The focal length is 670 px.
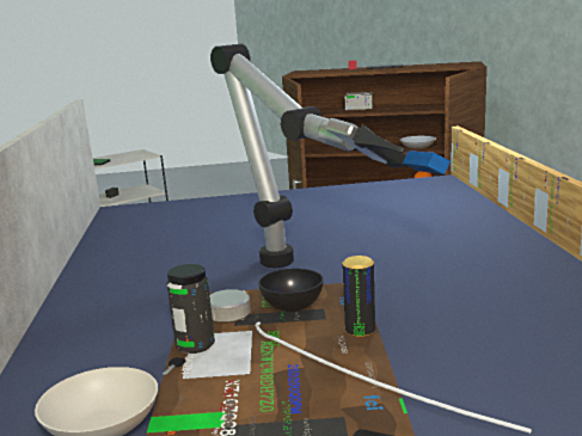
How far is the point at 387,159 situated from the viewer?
4.125 feet

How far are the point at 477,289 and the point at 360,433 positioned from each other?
1.789ft

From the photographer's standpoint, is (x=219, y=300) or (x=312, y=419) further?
(x=219, y=300)

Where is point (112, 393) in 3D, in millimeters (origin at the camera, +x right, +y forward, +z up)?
(-268, 998, -264)

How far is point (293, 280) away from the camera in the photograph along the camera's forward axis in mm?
1343

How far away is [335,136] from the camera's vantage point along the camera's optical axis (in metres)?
1.273

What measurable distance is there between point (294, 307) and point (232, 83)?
530 mm

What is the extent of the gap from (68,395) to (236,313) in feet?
1.169

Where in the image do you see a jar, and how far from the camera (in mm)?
(190, 308), 1107 mm

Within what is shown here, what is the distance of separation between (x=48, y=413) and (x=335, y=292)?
614 mm

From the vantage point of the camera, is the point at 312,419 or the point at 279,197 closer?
the point at 312,419

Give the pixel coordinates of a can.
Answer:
[359,295]

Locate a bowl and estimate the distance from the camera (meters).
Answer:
(97, 404), 0.987 meters

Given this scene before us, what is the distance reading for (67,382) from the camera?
983 mm

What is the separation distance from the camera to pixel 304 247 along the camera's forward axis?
5.342ft

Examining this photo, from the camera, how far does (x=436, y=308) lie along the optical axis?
4.107 feet

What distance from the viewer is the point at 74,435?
856 millimetres

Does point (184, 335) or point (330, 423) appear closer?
point (330, 423)

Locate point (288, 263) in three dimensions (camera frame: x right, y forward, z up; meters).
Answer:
(-0.005, 1.516, -0.103)

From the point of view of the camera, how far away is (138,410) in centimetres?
96.2
